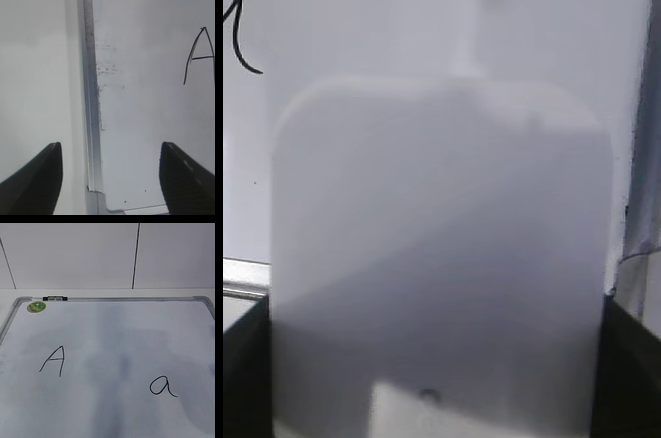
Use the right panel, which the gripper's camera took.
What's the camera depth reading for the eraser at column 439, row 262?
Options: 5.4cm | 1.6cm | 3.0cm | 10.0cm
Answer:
10.0cm
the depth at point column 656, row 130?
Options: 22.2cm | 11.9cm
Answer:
22.2cm
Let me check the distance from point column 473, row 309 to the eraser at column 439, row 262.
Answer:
1.1cm.
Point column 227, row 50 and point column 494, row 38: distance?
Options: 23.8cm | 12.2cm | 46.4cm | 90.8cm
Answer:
12.2cm
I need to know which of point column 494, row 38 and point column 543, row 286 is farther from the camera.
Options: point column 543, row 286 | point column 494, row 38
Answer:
point column 494, row 38
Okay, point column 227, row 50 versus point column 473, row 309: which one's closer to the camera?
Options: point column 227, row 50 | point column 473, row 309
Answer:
point column 473, row 309
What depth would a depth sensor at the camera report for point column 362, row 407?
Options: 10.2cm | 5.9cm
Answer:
10.2cm
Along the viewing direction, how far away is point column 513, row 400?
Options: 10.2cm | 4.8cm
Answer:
10.2cm
